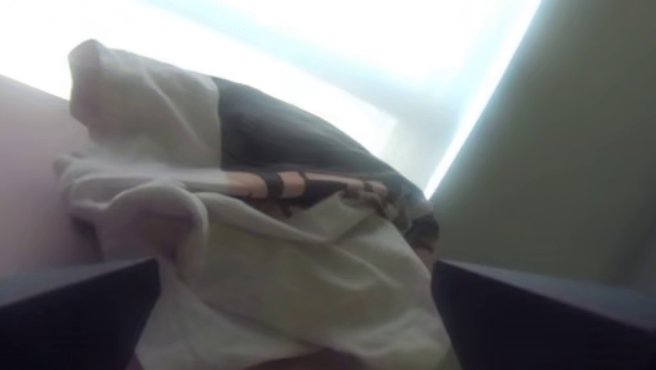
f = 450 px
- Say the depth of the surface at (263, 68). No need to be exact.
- Its depth is about 66 cm.
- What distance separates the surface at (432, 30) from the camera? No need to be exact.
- Maybe 70 cm.
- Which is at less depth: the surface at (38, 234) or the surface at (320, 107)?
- The surface at (38, 234), it seems.
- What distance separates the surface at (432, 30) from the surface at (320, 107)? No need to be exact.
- 23 cm
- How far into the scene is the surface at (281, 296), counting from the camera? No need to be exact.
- That's 29 cm.
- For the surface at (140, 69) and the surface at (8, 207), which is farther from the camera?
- The surface at (140, 69) sits farther back.
